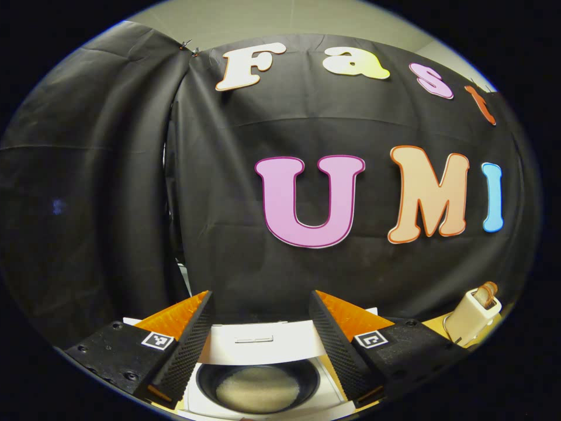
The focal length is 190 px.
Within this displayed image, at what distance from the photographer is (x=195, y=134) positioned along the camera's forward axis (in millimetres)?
551

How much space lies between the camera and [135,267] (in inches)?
15.19

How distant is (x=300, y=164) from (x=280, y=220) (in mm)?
193

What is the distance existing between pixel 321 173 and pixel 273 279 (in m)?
0.400

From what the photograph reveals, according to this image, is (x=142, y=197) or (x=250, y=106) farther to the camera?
(x=250, y=106)

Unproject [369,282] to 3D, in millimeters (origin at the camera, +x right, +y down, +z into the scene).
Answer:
(300, 267, 526)

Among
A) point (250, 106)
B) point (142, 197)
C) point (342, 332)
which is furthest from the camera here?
point (250, 106)

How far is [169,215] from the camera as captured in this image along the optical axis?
51.8cm

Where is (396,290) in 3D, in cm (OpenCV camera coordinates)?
(42.4, 32.0, 51.7)

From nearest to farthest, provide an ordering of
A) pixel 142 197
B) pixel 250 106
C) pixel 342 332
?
pixel 342 332
pixel 142 197
pixel 250 106

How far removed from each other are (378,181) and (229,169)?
450 millimetres

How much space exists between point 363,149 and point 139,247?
0.716 metres

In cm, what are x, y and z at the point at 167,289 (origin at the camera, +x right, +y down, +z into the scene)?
(-35.5, 28.9, 46.6)

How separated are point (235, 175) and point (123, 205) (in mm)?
352

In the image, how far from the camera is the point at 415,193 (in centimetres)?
41.1

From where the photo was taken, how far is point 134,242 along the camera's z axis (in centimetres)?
39.5

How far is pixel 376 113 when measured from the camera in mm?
442

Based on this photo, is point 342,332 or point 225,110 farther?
point 225,110

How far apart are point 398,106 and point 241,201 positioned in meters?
0.627

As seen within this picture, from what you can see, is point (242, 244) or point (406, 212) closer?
point (406, 212)

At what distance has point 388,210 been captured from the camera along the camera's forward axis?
47.7 cm

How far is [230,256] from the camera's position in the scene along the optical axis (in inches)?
21.75

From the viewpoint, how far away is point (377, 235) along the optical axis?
19.40 inches
